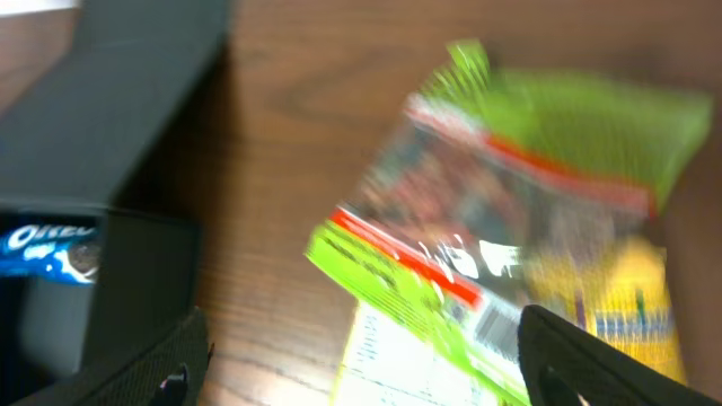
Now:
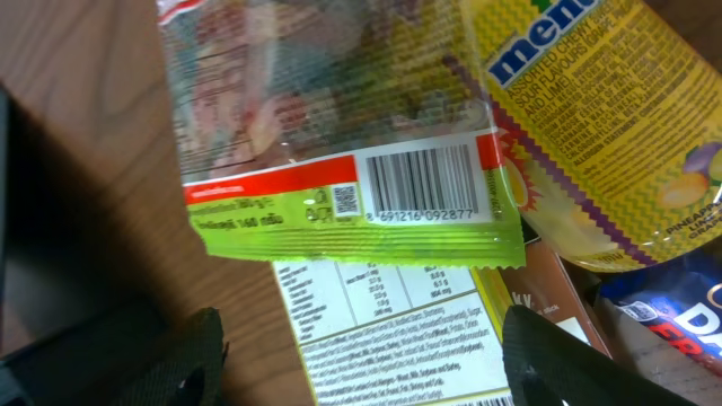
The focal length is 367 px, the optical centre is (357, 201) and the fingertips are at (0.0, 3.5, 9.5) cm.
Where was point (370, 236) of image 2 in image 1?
[453, 339]
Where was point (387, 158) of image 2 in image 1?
[503, 311]
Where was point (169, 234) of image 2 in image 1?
[263, 206]
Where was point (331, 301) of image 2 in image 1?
[386, 355]
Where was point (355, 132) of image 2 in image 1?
[494, 283]
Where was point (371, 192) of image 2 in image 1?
[477, 319]
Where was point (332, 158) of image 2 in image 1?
[466, 282]
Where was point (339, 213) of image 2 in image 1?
[445, 313]
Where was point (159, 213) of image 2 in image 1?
[270, 189]
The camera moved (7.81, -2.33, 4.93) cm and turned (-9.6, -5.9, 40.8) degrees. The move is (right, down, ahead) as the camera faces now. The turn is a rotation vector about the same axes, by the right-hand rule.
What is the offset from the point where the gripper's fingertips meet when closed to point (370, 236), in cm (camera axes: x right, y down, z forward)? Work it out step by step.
Match in image 1: (453, 339)
Lens distortion: small
With the camera's turn undone = (453, 339) rotated by (9.6, 5.9, -40.8) degrees = (536, 173)
Parallax in x = 536 - 370 = 166 px
Pixels from centre = 536 - 357 = 179 px
Depth = (focal length × move right - pixels from centre × move ahead) / parallax = (367 × 7.81 - 179 × 4.93) / 166 = (2866.27 - 882.47) / 166 = 1983.8 / 166 = 12.0 cm
Right of the camera = (x - centre x) × depth / focal length = (370 - 357) × 12.0 / 367 = 0.4 cm
Down from the camera = (y - centre y) × depth / focal length = (236 - 201) × 12.0 / 367 = 1.1 cm
Offset = (right, down, depth) - fingertips = (0.4, 1.1, 12.0) - (0.0, 3.5, 9.5) = (0.4, -2.4, 2.5) cm
Would closing now pinch that exact spot? no
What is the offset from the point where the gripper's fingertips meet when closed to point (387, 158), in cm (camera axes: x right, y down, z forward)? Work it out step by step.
Match in image 1: (503, 311)
Lens distortion: small
With the camera's turn undone = (503, 311) rotated by (9.6, 5.9, -40.8) degrees = (562, 117)
Parallax in x = 562 - 387 = 175 px
Pixels from centre = 562 - 357 = 205 px
Depth = (focal length × move right - pixels from centre × move ahead) / parallax = (367 × 7.81 - 205 × 4.93) / 175 = (2866.27 - 1010.65) / 175 = 1855.62 / 175 = 10.6 cm
Right of the camera = (x - centre x) × depth / focal length = (387 - 357) × 10.6 / 367 = 0.9 cm
Down from the camera = (y - centre y) × depth / focal length = (158 - 201) × 10.6 / 367 = -1.2 cm
Offset = (right, down, depth) - fingertips = (0.9, -1.2, 10.6) - (0.0, 3.5, 9.5) = (0.9, -4.7, 1.1) cm
Would closing now pinch that exact spot? no
